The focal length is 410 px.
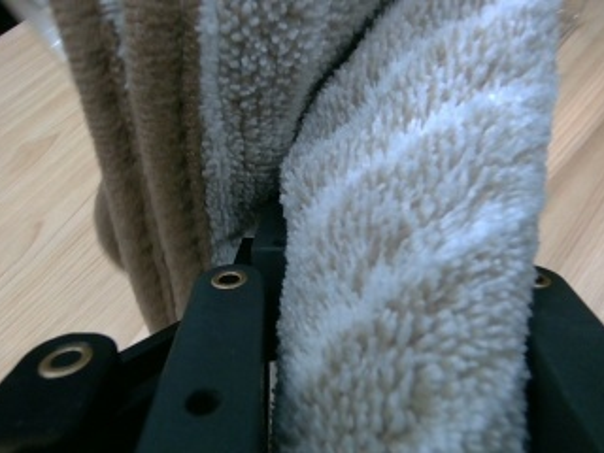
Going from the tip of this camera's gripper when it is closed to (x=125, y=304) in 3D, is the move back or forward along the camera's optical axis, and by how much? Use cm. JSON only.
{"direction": "forward", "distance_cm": 9.4}

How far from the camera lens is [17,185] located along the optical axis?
27.1cm

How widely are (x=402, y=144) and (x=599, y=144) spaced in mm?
178

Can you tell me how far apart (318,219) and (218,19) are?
3.9 centimetres

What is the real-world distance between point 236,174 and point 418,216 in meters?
0.04

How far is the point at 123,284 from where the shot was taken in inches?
8.38

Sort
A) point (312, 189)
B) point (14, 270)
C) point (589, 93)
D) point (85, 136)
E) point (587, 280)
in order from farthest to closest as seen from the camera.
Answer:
point (85, 136), point (14, 270), point (589, 93), point (587, 280), point (312, 189)

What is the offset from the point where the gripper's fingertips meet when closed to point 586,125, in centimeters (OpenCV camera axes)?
(12.7, -5.8, 8.6)

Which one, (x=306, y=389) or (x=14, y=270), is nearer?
(x=306, y=389)

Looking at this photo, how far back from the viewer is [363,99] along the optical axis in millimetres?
79

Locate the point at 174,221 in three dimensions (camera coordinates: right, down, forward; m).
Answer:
(-0.029, -0.001, 0.094)

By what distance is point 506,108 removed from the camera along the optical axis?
0.07 m

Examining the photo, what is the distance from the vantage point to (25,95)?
1.075 feet

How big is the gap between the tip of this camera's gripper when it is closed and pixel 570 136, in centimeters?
15.4

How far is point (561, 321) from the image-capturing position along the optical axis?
0.07m

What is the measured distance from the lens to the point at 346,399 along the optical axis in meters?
0.06

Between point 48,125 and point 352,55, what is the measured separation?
292mm

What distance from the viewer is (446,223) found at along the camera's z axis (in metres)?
0.06

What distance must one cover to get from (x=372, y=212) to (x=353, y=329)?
20mm

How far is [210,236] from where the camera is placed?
0.10m

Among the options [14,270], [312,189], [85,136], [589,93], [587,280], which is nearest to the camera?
[312,189]

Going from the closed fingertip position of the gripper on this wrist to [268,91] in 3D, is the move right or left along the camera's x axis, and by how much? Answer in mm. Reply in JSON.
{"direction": "left", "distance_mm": 24}

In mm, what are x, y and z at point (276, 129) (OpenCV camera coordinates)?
(-5, -20, 85)

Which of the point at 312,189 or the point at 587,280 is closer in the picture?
the point at 312,189

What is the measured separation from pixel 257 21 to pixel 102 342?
6.0cm

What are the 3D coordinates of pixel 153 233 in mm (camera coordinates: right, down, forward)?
(-36, 2, 101)

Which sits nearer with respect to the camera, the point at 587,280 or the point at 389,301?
the point at 389,301
